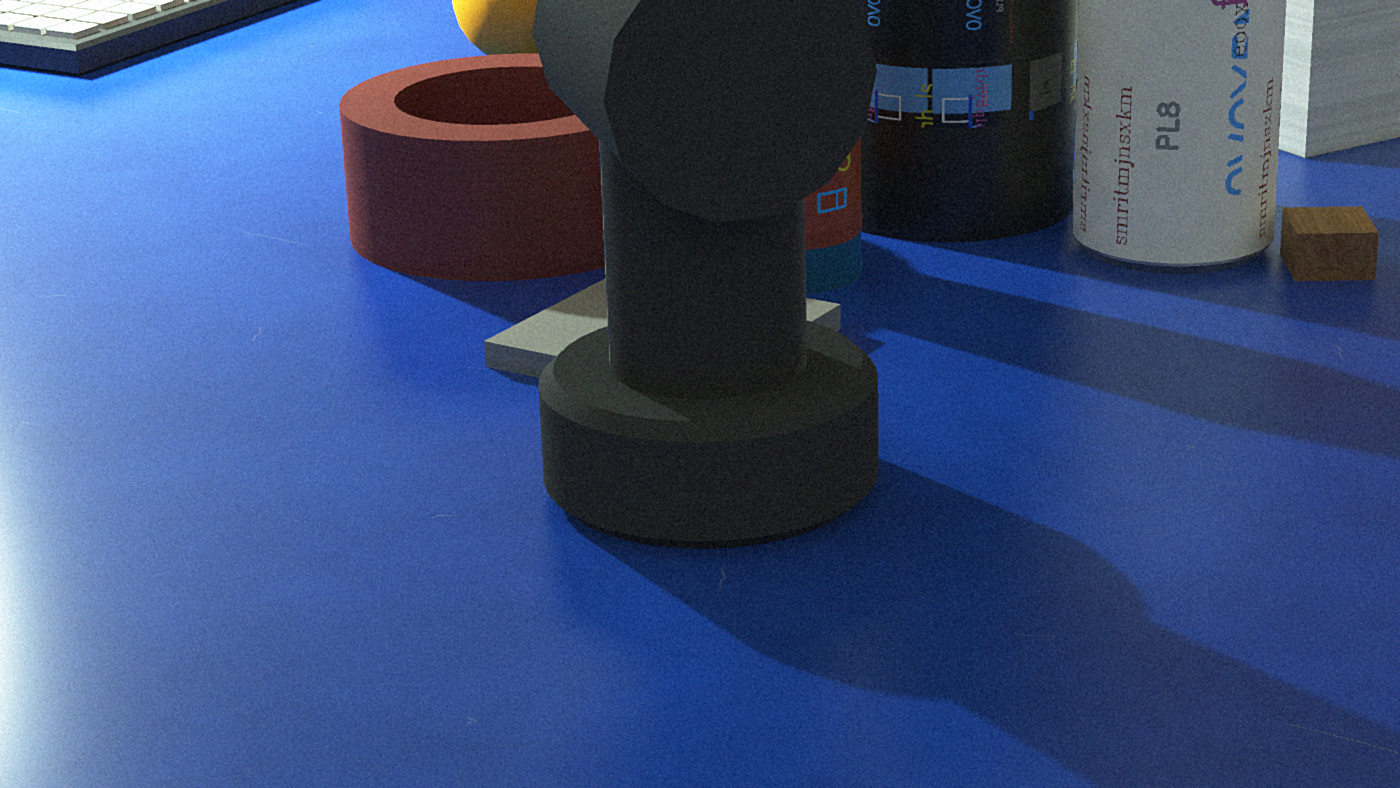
lens-to-block at (1329, 243) distance	0.833 m
pixel (742, 613) or pixel (1350, 125) in front	pixel (742, 613)
pixel (784, 595) depth (from camera)	0.637 m
excess range of pixel (448, 350) relative to pixel (603, 81)	0.185 m
pixel (385, 451) depth from viewpoint	0.729 m
viewer distance to pixel (1193, 74)	0.819 m
